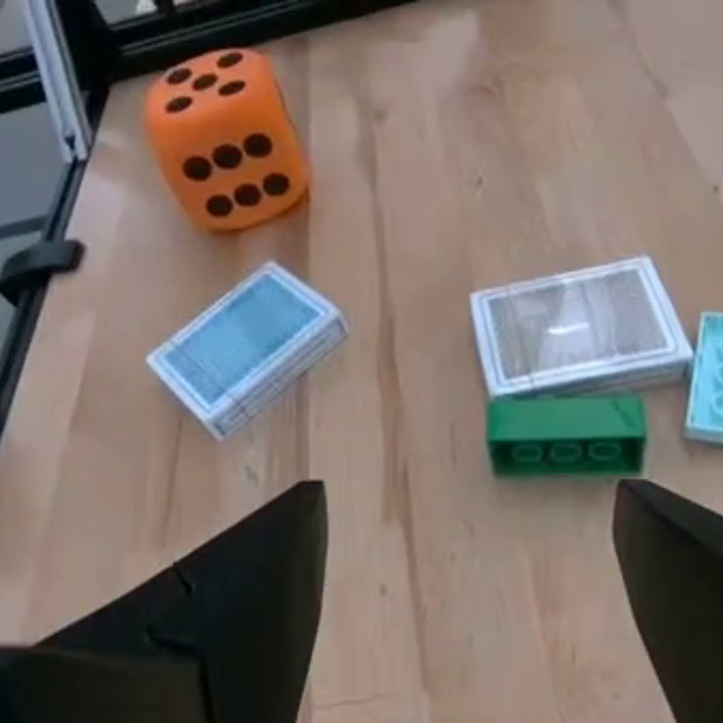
**Question:** how long is the thing, the green brick
Give it in centimetres.
**Answer:** ~6.3 centimetres

**Question:** How far does the camera sit from the green brick, in centimetres?
**Answer:** ~28.1 centimetres

